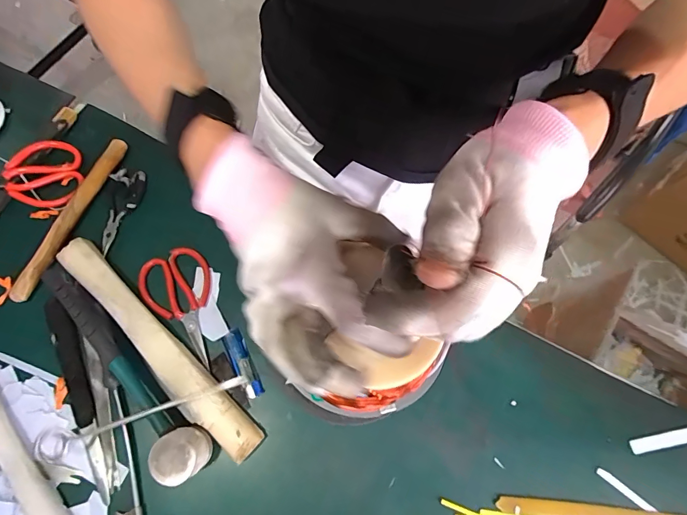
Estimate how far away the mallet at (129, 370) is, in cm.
43.8
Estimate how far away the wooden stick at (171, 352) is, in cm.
46.3
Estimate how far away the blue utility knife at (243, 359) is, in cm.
46.8
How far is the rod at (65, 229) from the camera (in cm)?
52.1
